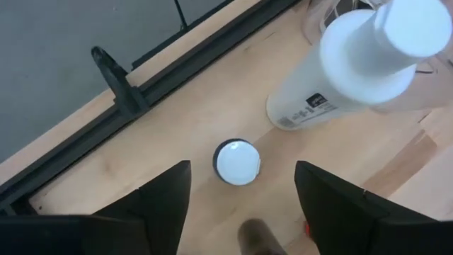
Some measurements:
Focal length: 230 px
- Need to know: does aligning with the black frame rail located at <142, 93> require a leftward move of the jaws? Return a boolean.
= True
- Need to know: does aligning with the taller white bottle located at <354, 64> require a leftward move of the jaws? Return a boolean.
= False
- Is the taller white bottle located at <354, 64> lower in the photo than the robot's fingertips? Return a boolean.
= False
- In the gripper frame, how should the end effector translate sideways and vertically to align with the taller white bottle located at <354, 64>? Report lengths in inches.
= right by 1.9 / up by 1.9
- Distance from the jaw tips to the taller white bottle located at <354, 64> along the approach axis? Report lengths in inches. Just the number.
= 0.6
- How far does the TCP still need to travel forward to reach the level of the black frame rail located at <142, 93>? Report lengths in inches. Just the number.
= 5.0
